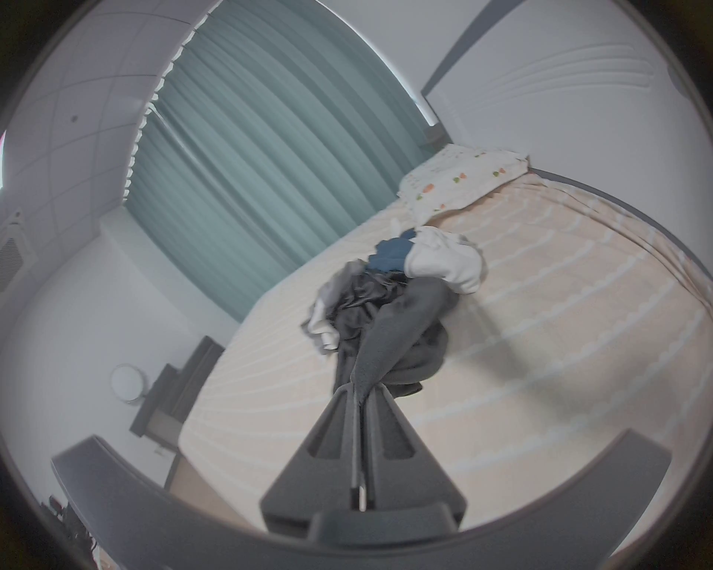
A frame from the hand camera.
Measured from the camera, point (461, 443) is 0.181 m away.
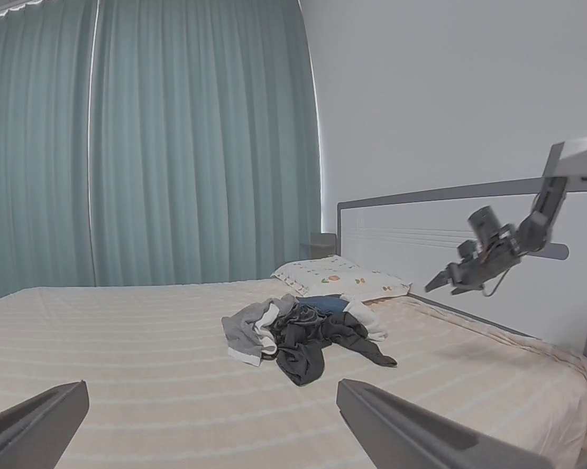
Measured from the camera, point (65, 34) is 1.406 m away.
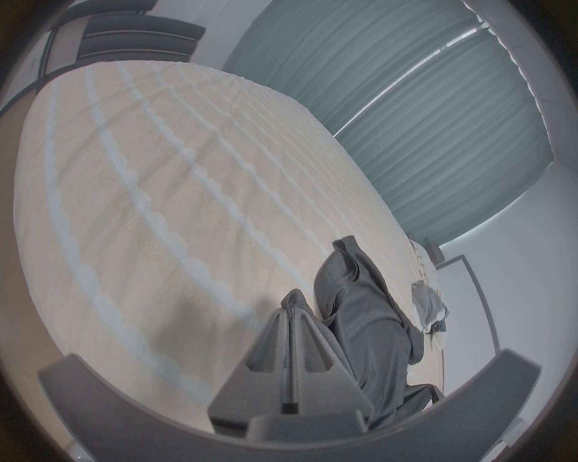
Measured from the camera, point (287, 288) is 0.175 m away.
